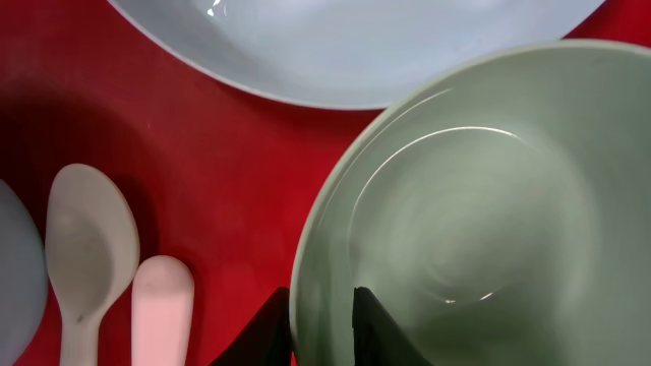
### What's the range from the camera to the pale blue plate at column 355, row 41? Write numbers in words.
eleven centimetres

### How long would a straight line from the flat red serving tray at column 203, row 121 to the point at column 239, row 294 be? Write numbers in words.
seven centimetres

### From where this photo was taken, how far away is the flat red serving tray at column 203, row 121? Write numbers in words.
twelve centimetres

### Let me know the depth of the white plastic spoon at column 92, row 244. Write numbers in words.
eleven centimetres

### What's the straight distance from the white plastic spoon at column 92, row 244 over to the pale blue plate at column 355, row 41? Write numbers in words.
eleven centimetres

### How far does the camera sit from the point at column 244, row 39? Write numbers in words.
eleven centimetres

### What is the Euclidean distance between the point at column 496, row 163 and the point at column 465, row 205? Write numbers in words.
two centimetres

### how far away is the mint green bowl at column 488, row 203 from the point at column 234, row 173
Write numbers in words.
nine centimetres

